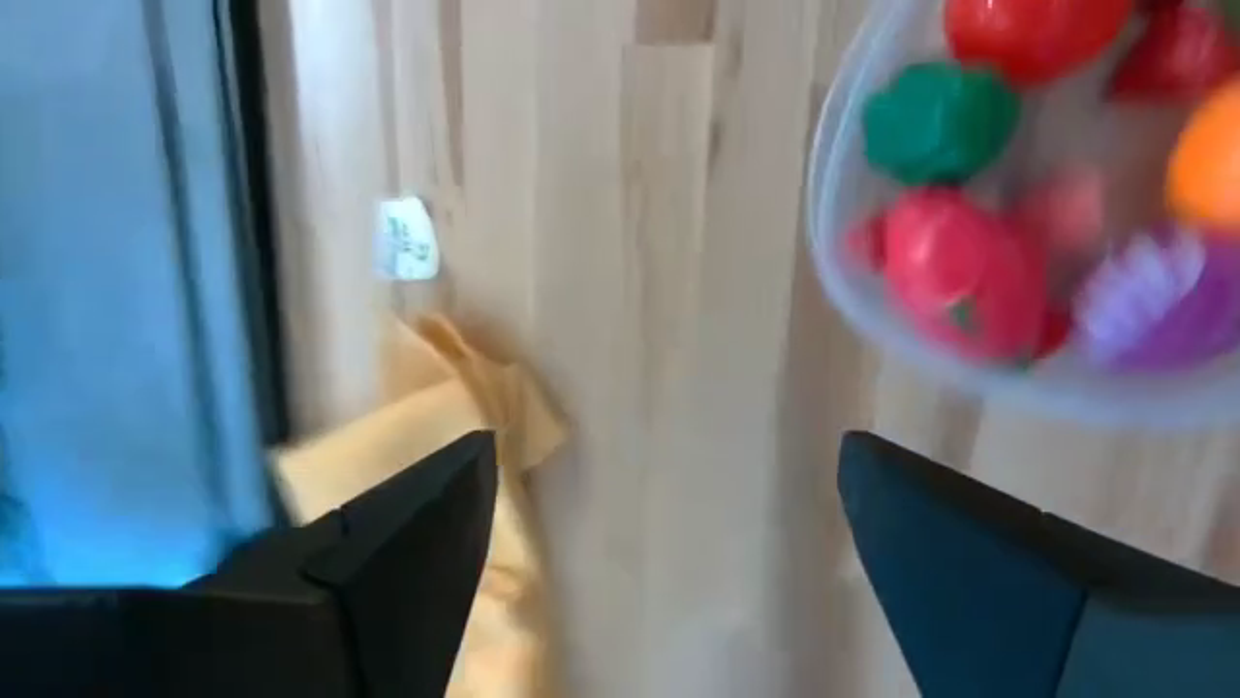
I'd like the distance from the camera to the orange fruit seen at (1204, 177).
19.3 centimeters
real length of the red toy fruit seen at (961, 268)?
7.7 centimeters
